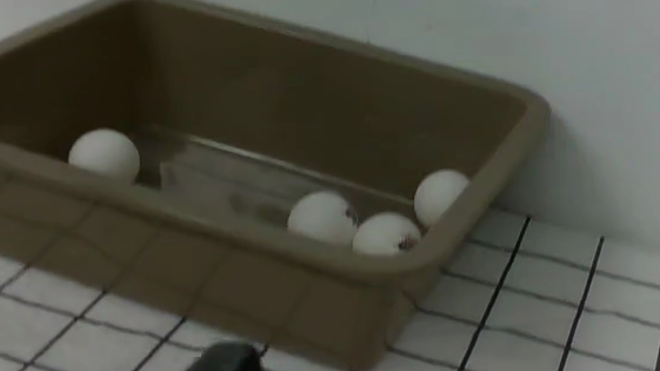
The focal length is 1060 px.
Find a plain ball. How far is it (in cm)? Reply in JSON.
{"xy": [99, 146], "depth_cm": 62.4}
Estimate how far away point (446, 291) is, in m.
0.600
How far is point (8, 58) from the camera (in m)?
0.612
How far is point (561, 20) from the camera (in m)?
0.618
